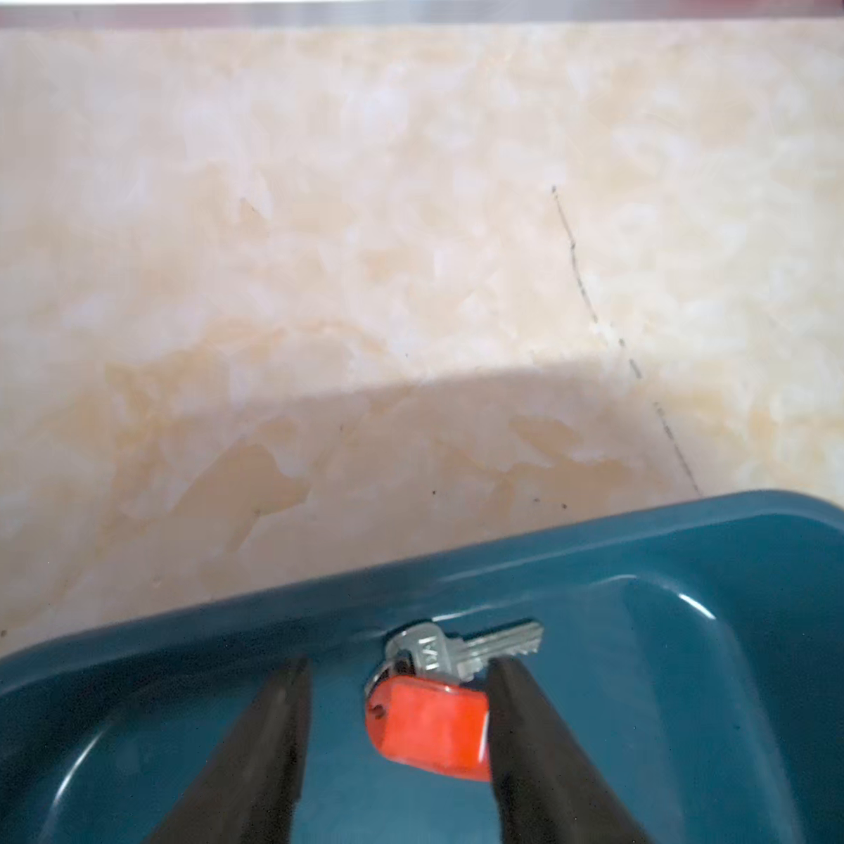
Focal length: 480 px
the red-tagged key at pixel [425, 716] offset from gripper (L/R) - Right by 0.9 cm.
claw tip to the bare silver key at pixel [449, 657] distance - 6.2 cm.
gripper approach offset of the red-tagged key at pixel [425, 716] - 2.5 cm.
